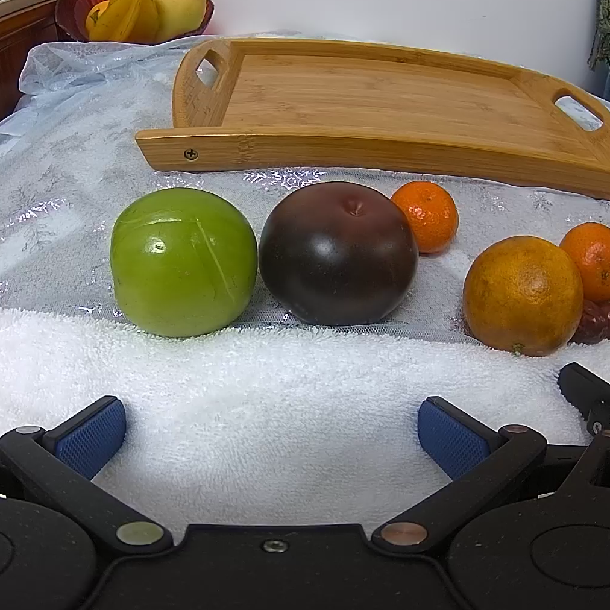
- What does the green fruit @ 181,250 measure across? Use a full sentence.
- The real-world width of the green fruit @ 181,250 is close to 5 centimetres.
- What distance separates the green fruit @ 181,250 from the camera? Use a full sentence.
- The green fruit @ 181,250 appears at a camera distance of 15 centimetres.
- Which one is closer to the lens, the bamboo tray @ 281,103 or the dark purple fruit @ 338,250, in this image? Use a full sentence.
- Comparing the bamboo tray @ 281,103 with the dark purple fruit @ 338,250, the nearer to the camera is the dark purple fruit.
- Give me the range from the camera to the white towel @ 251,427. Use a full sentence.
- The camera is separated from the white towel @ 251,427 by 14 centimetres.
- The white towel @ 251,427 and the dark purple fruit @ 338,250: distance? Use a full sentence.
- distance from the white towel @ 251,427 to the dark purple fruit @ 338,250 is roughly 7 centimetres
